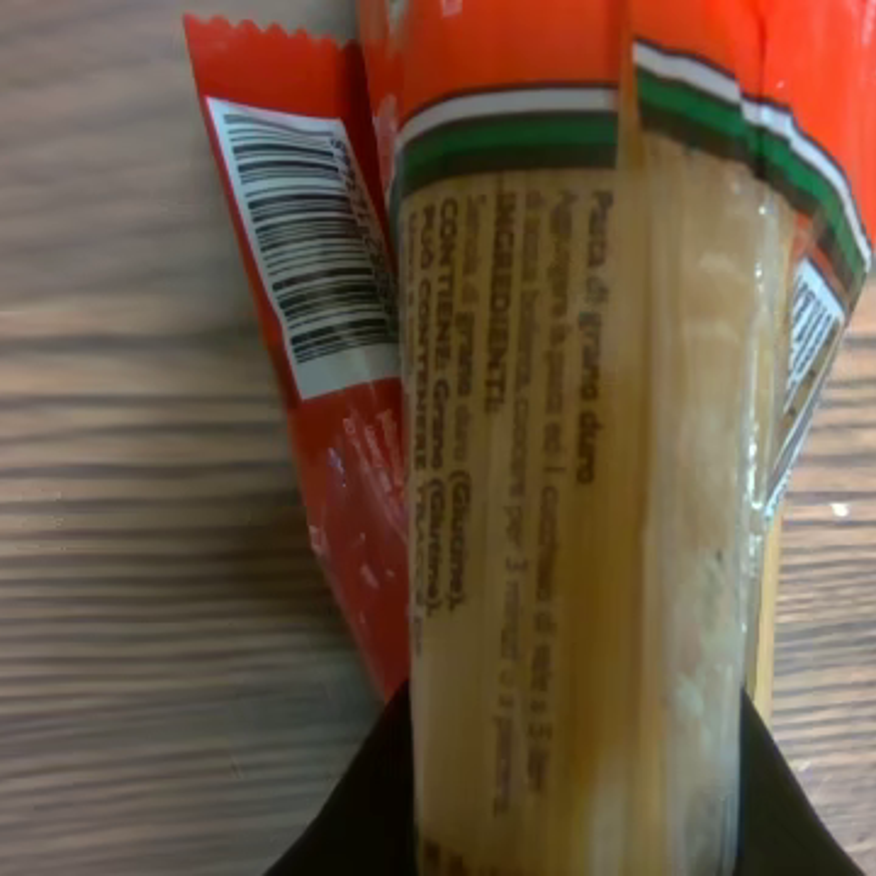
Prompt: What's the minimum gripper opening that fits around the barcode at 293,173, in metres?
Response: 0.019 m

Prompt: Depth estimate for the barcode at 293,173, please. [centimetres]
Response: 11.3 cm

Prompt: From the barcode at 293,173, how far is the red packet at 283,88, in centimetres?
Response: 1.3 cm

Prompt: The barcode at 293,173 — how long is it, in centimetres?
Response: 4.1 cm

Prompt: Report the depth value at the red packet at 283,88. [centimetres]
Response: 11.3 cm

